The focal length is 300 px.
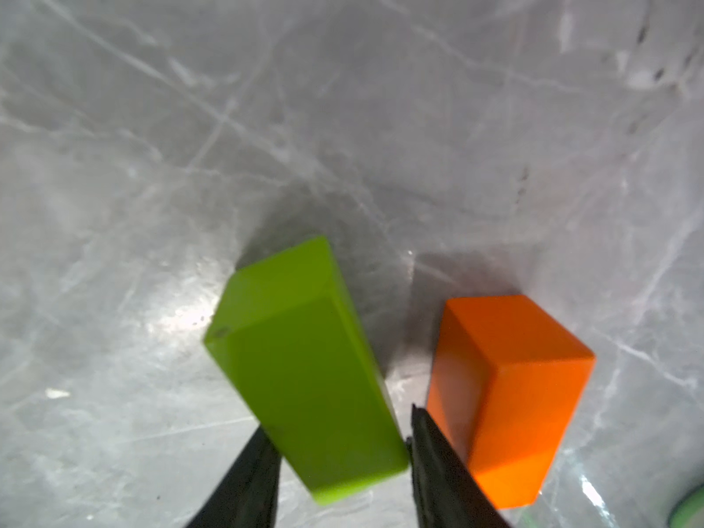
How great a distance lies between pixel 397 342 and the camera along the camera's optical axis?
105 mm

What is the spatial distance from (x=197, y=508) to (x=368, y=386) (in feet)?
0.360

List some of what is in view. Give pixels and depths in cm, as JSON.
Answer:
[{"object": "orange block", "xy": [503, 393], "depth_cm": 7.9}, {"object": "green bar", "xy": [296, 346], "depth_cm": 6.5}]

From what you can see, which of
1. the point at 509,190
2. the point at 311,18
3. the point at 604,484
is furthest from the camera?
the point at 604,484

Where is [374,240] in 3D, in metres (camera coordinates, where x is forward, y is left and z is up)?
(0.088, -0.007, 0.007)

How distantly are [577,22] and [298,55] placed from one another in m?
0.069

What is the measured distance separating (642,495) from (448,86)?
0.241 metres

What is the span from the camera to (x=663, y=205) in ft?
0.335

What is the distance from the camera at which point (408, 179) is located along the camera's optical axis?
0.272ft

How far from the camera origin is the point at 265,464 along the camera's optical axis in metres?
0.078

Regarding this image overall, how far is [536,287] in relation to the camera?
106 millimetres

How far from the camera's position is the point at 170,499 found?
0.117 m

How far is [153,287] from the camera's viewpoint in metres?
0.081

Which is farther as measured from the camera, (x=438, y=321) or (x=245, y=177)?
(x=438, y=321)

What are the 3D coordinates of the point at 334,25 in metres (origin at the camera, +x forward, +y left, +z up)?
(0.066, 0.004, 0.050)

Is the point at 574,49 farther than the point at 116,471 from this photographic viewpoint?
No

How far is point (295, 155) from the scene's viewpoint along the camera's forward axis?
0.246ft

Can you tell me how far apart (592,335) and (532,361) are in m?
0.064
